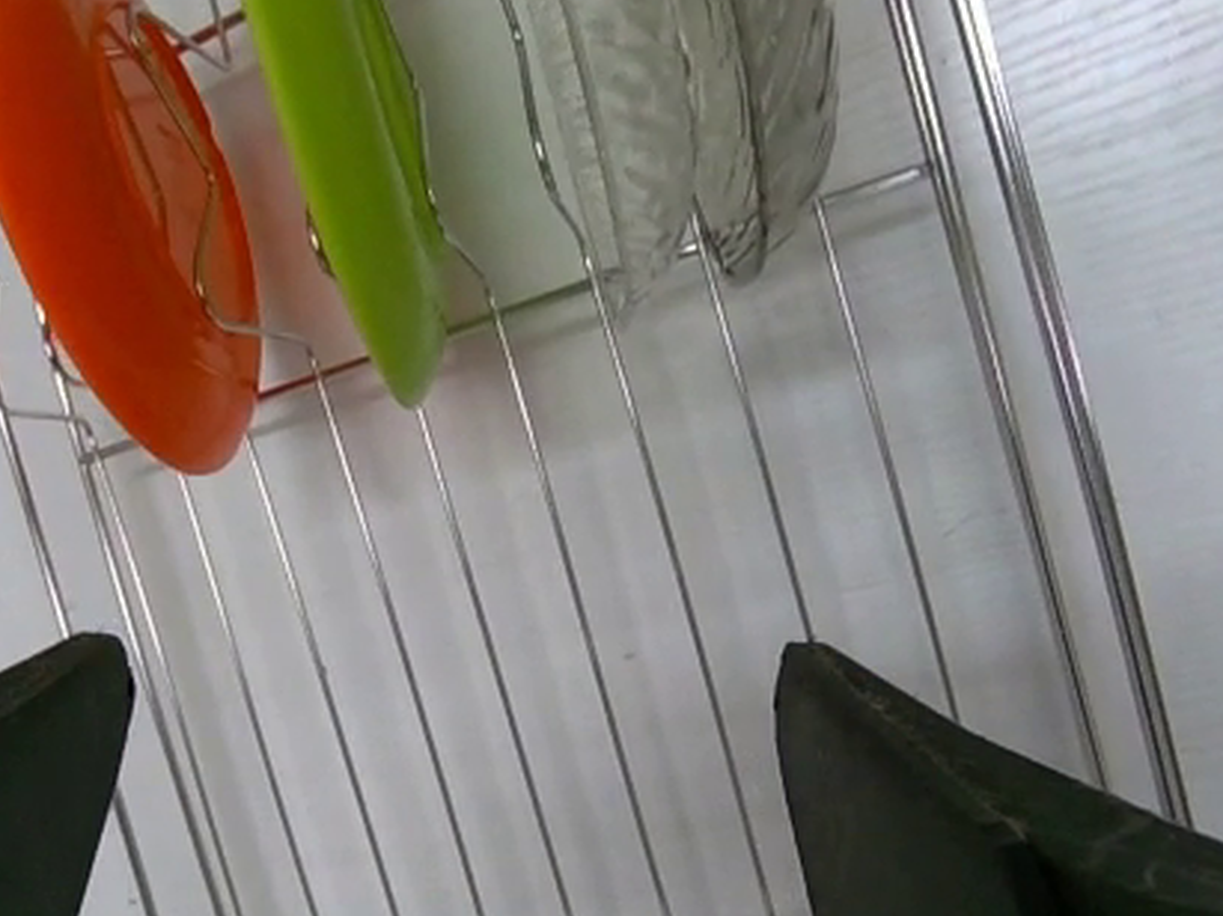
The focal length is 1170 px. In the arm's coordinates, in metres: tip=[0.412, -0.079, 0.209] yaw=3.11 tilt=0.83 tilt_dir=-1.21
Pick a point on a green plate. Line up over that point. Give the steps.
Green plate: pixel (340, 84)
Going straight down, the gripper lands at: (747, 508)
Offset right in the image ≈ -0.052 m
Offset up in the image ≈ 0.091 m
Image right, in the arm's axes = (cos(yaw), sin(yaw)) = (cos(3.11), sin(3.11)) = (-1.000, 0.032)
Image up, in the arm's axes = (-sin(yaw), cos(yaw)) = (-0.032, -1.000)
Move = offset right × image right + offset up × image up = -0.052 × (-1.000, 0.032) + 0.091 × (-0.032, -1.000) = (0.049, -0.093) m
Goal = tip + move = (0.412, -0.079) + (0.049, -0.093) = (0.461, -0.172) m
Length of the move = √(0.049² + (-0.093)²) = 0.105 m
Lined up before moving (within 0.02 m)? 0.105 ≥ 0.02, so no
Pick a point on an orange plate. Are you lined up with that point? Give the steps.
Orange plate: pixel (102, 165)
Going straight down, the gripper lands at: (747, 508)
Offset right in the image ≈ -0.124 m
Offset up in the image ≈ 0.084 m
Image right, in the arm's axes = (cos(yaw), sin(yaw)) = (cos(3.11), sin(3.11)) = (-1.000, 0.032)
Image up, in the arm's axes = (-sin(yaw), cos(yaw)) = (-0.032, -1.000)
Move = offset right × image right + offset up × image up = -0.124 × (-1.000, 0.032) + 0.084 × (-0.032, -1.000) = (0.121, -0.088) m
Goal = tip + move = (0.412, -0.079) + (0.121, -0.088) = (0.533, -0.167) m
Length of the move = √(0.121² + (-0.088)²) = 0.150 m
Lined up (within 0.02 m)? 0.150 ≥ 0.02, so no
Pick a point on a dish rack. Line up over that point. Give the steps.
Dish rack: pixel (453, 819)
Going straight down, the gripper lands at: (747, 508)
Offset right in the image ≈ -0.094 m
Offset up in the image ≈ -0.107 m
Image right, in the arm's axes = (cos(yaw), sin(yaw)) = (cos(3.11), sin(3.11)) = (-1.000, 0.032)
Image up, in the arm's axes = (-sin(yaw), cos(yaw)) = (-0.032, -1.000)
Move = offset right × image right + offset up × image up = -0.094 × (-1.000, 0.032) + (-0.107) × (-0.032, -1.000) = (0.097, 0.104) m
Goal = tip + move = (0.412, -0.079) + (0.097, 0.104) = (0.509, 0.025) m
Length of the move = √(0.097² + 0.104²) = 0.142 m
Lined up before moving (within 0.02 m)? 0.142 ≥ 0.02, so no
